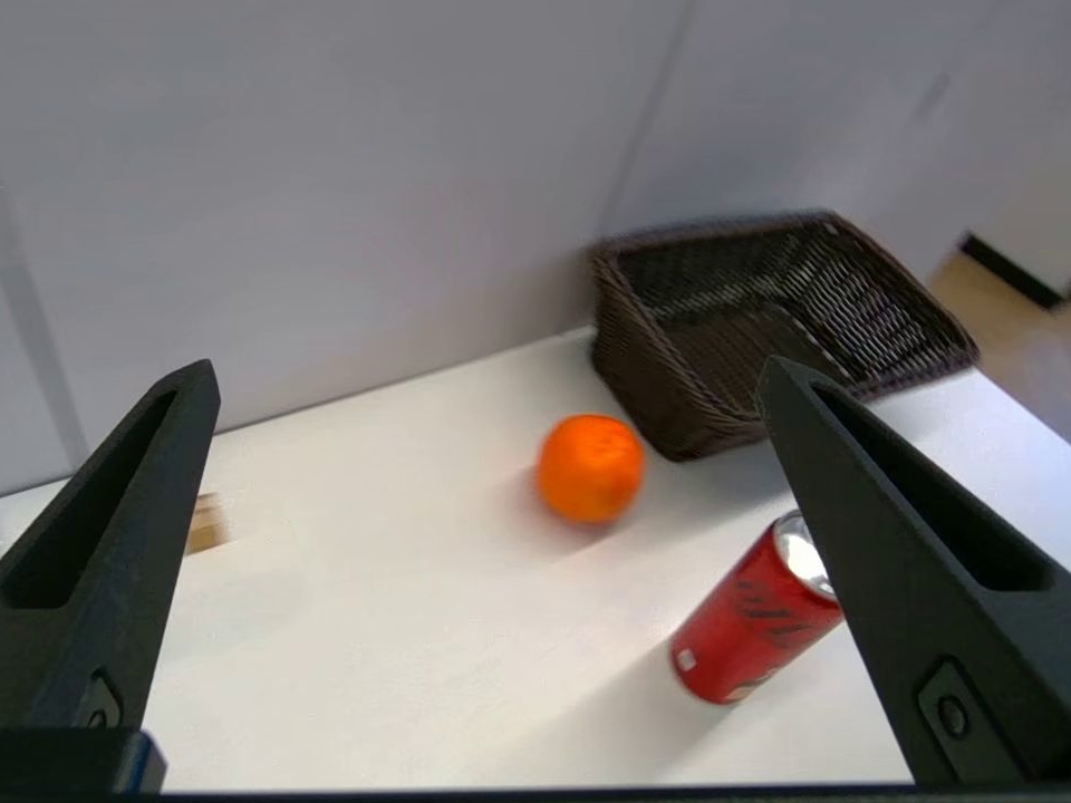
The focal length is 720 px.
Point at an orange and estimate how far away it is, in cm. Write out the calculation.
Position in the image: (589, 464)
Opposite edges: (590, 415), (590, 522)
Size in pixels = 522 − 415 = 107 px
Physical size ≈ 7.5 cm
Distance = focal length × physical size ÷ size in pixels = 720 × 7.5 ÷ 107 = 50.5 cm
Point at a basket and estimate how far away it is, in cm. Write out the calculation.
Position in the image: (727, 293)
Opposite edges: (594, 366), (910, 274)
Size in pixels = √((910 − 594)² + (366 − 274)²) = 329 px
Physical size ≈ 29.1 cm
Distance = focal length × physical size ÷ size in pixels = 720 × 29.1 ÷ 329 = 63.7 cm
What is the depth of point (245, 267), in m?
0.433
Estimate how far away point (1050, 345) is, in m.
1.975
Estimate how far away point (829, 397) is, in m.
0.107
